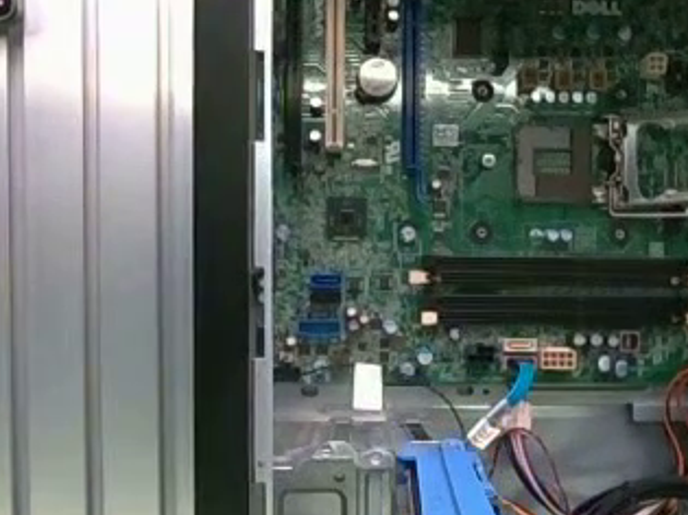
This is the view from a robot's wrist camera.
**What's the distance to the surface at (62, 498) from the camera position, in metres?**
Approx. 0.467 metres

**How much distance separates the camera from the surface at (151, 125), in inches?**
Approx. 18.9 inches

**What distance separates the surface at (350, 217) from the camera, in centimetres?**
Approx. 45.7 centimetres

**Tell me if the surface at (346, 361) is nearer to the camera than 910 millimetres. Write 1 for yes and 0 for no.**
1

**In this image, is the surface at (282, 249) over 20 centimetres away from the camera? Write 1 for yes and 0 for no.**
1

